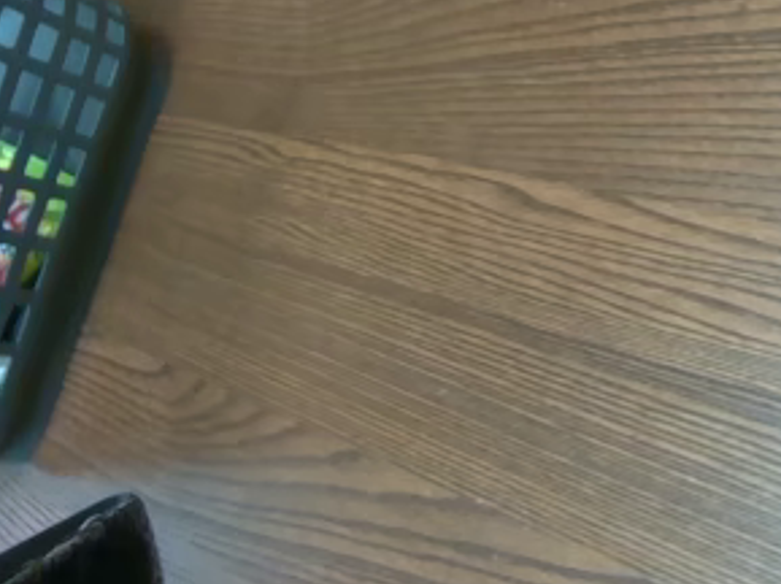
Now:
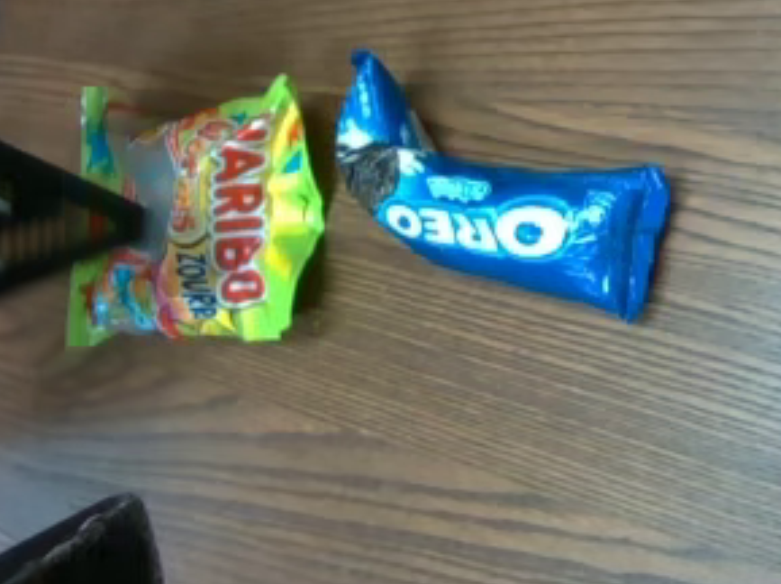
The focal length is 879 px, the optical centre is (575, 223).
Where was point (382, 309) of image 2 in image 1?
[506, 383]
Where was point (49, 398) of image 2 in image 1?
[184, 438]
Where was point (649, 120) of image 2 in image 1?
out of view
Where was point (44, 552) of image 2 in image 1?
on the gripper
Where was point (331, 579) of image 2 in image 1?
out of view
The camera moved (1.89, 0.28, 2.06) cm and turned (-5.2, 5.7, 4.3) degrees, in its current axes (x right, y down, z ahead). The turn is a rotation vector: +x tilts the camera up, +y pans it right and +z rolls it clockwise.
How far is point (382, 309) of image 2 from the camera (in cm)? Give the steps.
Same point in image 1: (506, 383)
Lens distortion: small
Corrected for the turn = (506, 383) rotated by (5.2, -5.7, -4.3) degrees = (428, 311)
Shift in x = 428 - 382 = 46 px
Pixels from centre = 428 - 575 = -147 px
Depth = (focal length * move right - pixels from centre * move ahead) / shift = (879 * 1.89 - (-147) * 2.06) / 46 = (1661.31 - (-302.82)) / 46 = 1964.13 / 46 = 42.7 cm
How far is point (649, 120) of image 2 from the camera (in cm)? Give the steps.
Same point in image 1: out of view, so can't triangulate
Depth: about 37.1 cm
